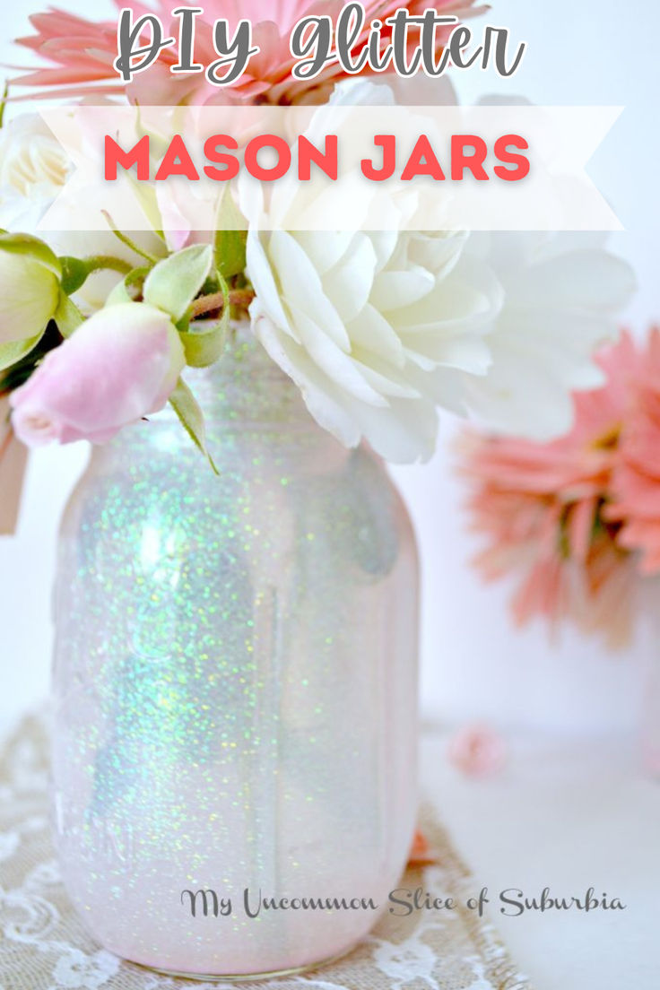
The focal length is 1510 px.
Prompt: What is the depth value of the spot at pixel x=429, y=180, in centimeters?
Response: 38 cm, roughly.

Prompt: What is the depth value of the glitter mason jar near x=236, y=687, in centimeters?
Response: 39 cm, roughly.

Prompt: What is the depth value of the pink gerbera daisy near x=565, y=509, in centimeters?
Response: 58 cm, roughly.

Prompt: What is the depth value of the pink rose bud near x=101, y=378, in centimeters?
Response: 31 cm, roughly.

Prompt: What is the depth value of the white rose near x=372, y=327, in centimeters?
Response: 36 cm, roughly.

